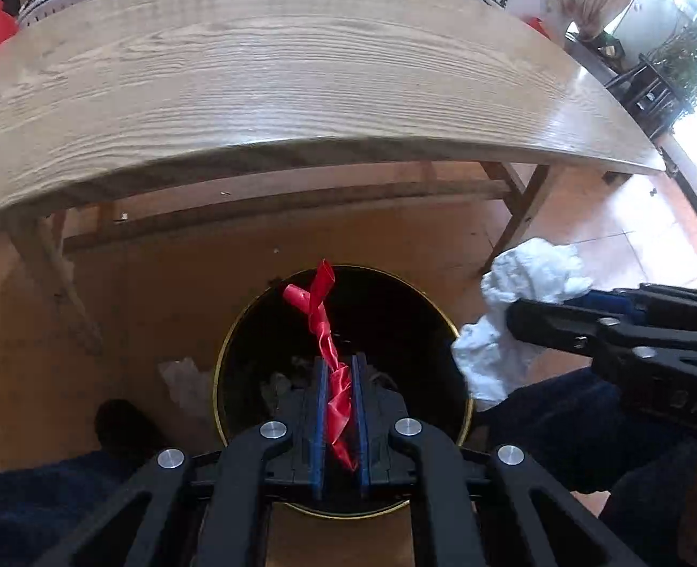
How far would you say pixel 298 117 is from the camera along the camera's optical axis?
0.15 m

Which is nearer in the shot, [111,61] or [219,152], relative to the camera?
[219,152]

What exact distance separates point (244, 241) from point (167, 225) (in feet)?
0.84

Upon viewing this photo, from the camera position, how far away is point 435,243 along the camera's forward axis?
69.1 cm

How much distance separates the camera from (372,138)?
0.497 ft

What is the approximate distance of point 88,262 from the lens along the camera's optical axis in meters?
0.51

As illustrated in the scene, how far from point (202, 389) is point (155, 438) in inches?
4.57

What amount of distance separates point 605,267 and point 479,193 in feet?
2.29

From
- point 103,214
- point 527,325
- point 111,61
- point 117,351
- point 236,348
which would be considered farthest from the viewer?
point 103,214

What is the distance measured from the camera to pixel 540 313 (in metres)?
0.12

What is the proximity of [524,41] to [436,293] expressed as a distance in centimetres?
50.4

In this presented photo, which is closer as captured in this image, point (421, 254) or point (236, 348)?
point (236, 348)

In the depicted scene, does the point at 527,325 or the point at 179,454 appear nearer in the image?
the point at 179,454

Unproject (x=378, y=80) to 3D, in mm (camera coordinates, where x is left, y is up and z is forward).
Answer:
(-20, 128, 180)

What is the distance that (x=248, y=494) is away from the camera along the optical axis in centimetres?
5.6

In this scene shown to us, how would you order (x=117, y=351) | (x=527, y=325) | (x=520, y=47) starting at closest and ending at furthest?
(x=527, y=325) < (x=520, y=47) < (x=117, y=351)

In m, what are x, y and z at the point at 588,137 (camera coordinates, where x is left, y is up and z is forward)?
(-0.238, 0.142, 0.237)

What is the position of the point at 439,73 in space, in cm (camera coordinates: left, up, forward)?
(-7.0, 15.8, 20.7)

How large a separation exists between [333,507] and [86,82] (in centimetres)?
38.5

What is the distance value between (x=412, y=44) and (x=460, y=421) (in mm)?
348

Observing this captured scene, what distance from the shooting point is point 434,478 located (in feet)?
0.20

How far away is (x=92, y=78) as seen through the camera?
144mm

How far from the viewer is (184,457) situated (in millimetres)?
65
